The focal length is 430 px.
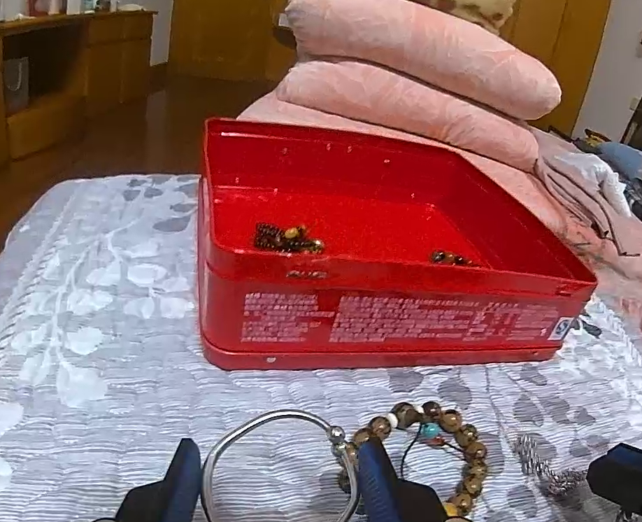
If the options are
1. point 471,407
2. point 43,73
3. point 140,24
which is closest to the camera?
point 471,407

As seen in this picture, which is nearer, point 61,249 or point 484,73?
point 61,249

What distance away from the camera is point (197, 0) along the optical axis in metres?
3.214

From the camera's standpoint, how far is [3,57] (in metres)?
1.303

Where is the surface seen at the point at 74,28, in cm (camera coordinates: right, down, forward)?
(-114.1, -121.0, 163.4)

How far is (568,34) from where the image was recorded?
2641 mm

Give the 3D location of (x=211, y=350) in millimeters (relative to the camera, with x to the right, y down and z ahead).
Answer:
(-52, 42, 197)

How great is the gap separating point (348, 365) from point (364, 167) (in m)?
0.237

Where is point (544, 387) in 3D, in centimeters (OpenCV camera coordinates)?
(14.8, 7.5, 24.5)

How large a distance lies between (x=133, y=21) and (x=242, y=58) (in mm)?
1479

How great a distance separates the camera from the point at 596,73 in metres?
2.678

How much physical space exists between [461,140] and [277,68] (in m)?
2.964

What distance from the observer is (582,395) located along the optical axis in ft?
0.805

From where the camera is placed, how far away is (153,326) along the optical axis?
218mm

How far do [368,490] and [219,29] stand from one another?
3972mm

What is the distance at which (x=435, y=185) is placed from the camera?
43.2 cm

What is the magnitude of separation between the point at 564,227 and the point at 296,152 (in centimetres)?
66.1

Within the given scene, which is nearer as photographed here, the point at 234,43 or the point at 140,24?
the point at 140,24

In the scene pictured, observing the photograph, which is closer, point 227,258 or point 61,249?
point 227,258

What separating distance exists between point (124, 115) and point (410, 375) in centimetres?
244.0

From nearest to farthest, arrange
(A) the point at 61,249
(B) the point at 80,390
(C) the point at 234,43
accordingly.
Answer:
(B) the point at 80,390 → (A) the point at 61,249 → (C) the point at 234,43

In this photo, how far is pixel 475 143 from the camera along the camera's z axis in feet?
3.053

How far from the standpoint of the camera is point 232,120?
350 mm
